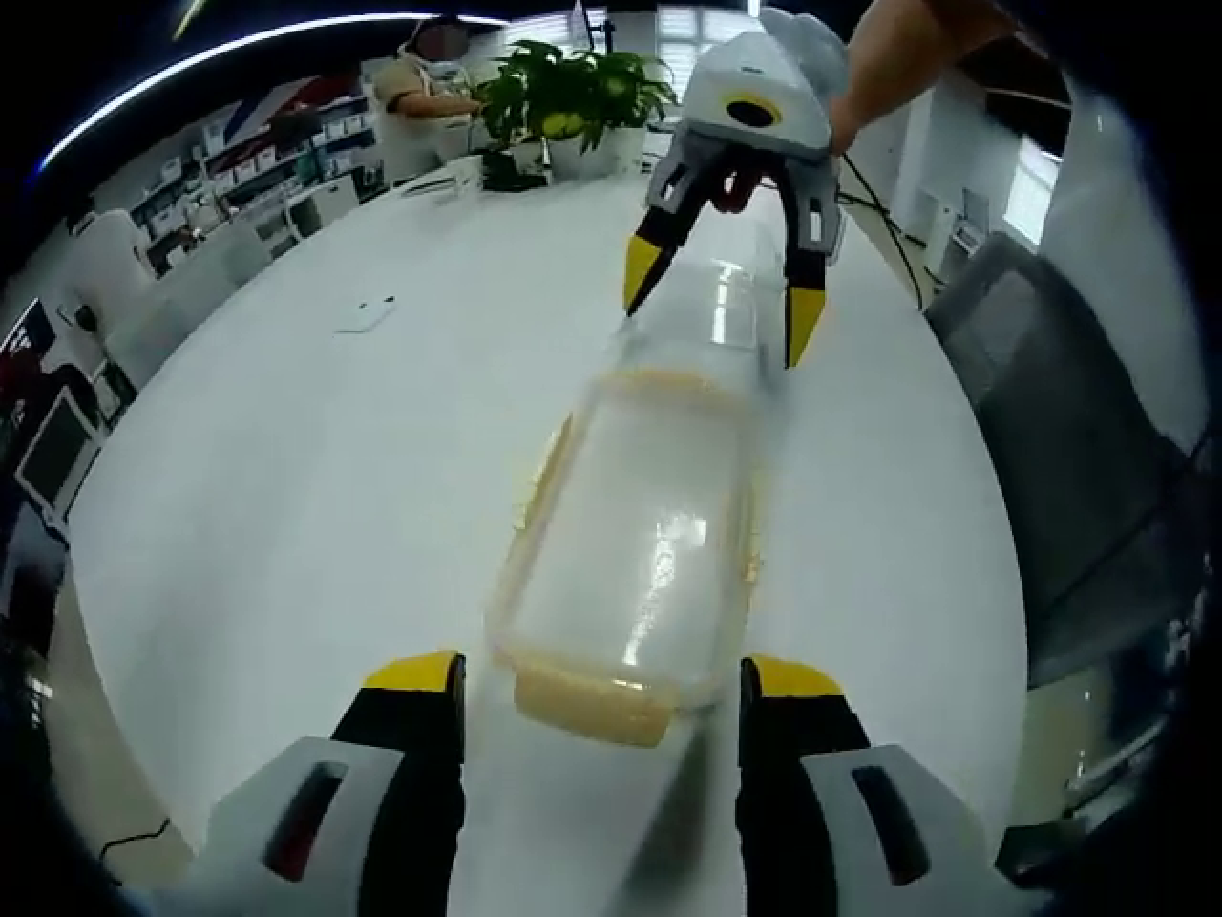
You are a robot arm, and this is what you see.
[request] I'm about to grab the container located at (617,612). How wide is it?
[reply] 11.4 cm
